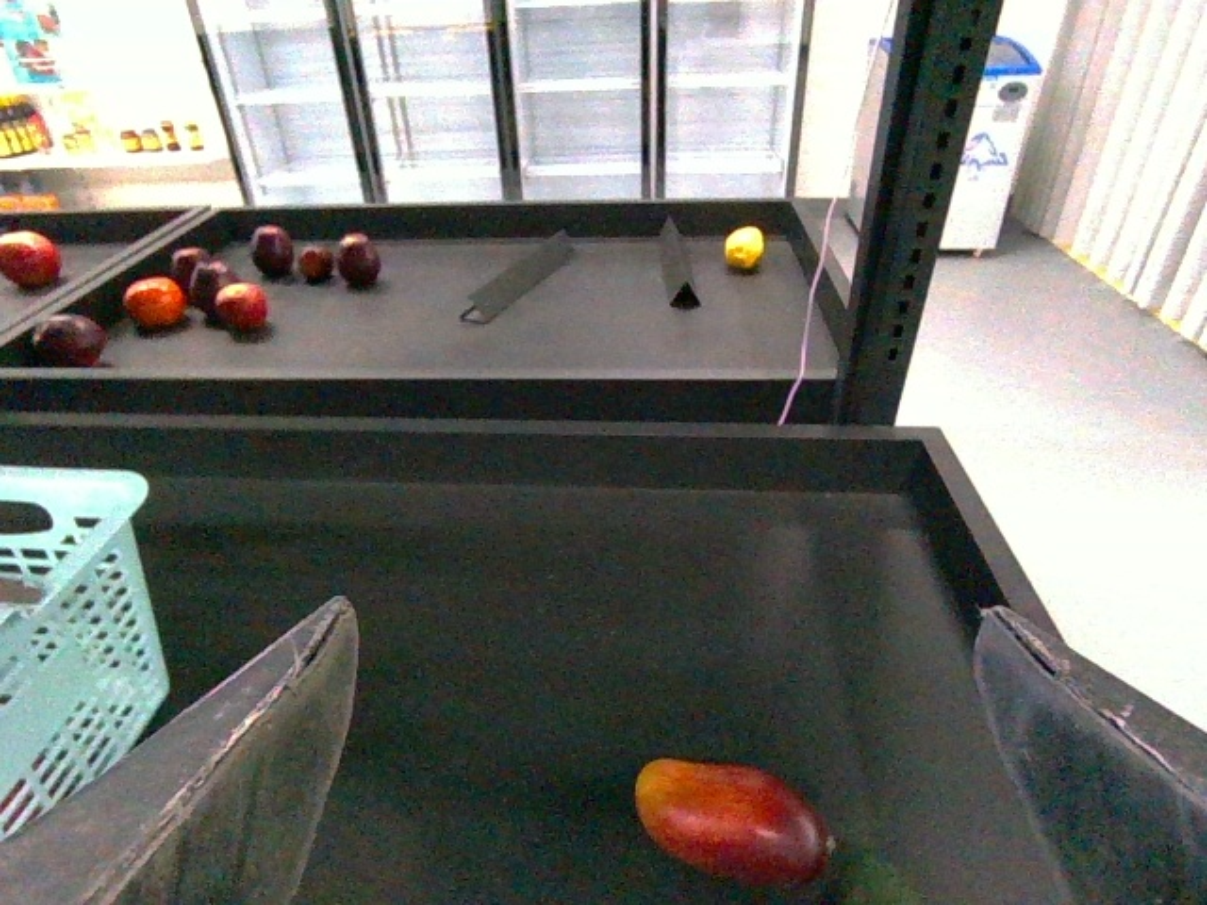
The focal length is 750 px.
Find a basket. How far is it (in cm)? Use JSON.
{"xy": [82, 658], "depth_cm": 49.0}
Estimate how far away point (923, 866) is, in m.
0.463
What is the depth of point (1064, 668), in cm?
8.3
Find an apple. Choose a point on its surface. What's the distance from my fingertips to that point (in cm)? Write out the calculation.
Where the fingertips would meet: at (663, 630), depth ≈ 10.0 cm
Apple: at (31, 263), depth ≈ 132.5 cm
Forward = object depth - fingertip depth = 132.5 - 10.0 = 122.5 cm
Right of the fingertips ≈ -102.9 cm
Down from the fingertips ≈ -37.7 cm
Distance = √(forward² + right² + down²) = √(122.5² + (-102.9)² + (-37.7)²) = 164.4 cm
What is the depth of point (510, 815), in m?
0.502
